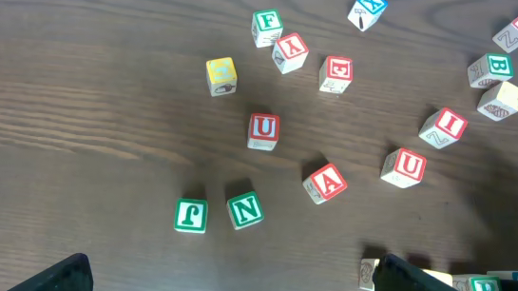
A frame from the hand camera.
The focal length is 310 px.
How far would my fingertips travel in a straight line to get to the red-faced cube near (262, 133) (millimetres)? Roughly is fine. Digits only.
245
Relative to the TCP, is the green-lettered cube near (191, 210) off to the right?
no
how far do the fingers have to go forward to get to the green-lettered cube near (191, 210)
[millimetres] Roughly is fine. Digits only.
180
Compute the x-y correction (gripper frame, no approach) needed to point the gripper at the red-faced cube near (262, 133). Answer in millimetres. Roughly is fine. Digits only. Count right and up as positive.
35, -44
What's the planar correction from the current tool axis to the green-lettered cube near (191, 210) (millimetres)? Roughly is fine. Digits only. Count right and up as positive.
-37, -102
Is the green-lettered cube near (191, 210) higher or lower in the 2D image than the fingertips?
higher
